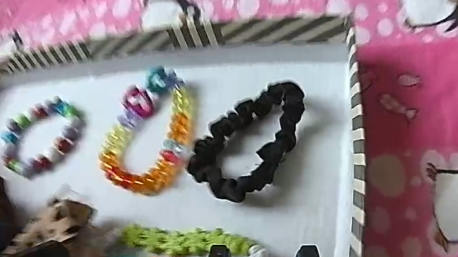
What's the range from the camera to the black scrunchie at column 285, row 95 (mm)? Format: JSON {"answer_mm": 203}
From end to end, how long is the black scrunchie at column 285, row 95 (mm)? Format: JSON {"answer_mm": 70}
